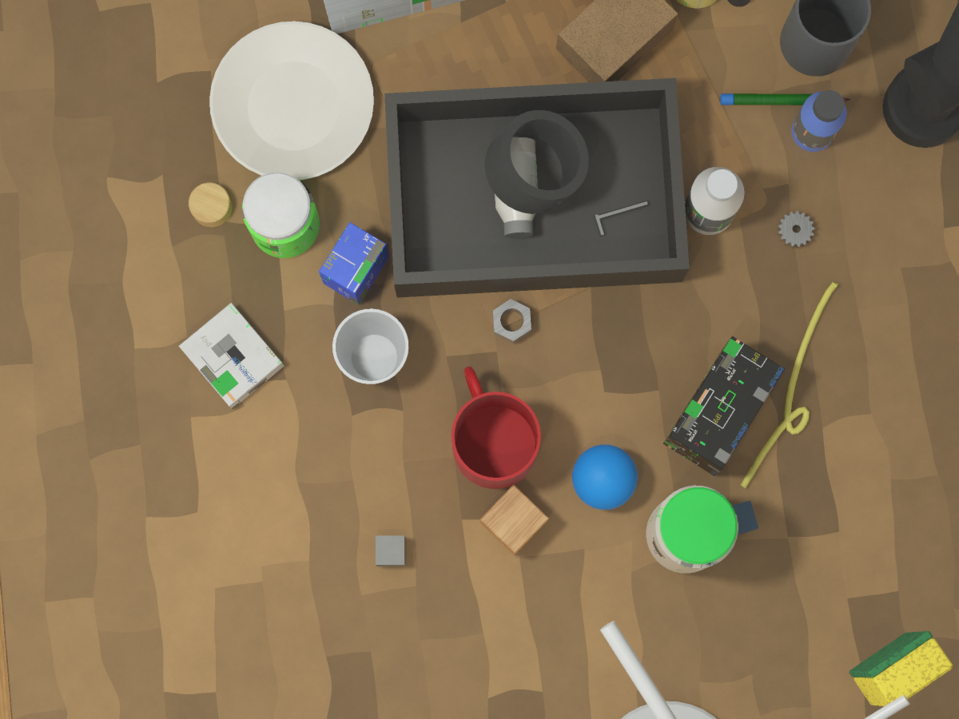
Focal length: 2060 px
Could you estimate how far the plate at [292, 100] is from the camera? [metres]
I'd estimate 2.19 m.

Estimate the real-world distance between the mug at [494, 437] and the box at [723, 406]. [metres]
Close to 0.24 m.

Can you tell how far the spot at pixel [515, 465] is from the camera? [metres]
Looks like 2.13 m.

